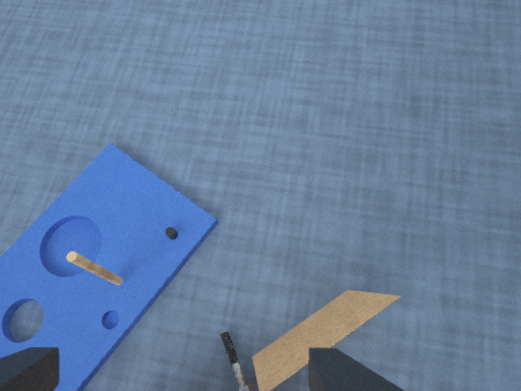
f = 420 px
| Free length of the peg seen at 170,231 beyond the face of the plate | 0.7 centimeters |
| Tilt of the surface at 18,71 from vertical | 90 deg |
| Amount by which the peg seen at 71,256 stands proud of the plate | 6.2 centimeters |
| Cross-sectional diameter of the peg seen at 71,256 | 0.5 centimeters |
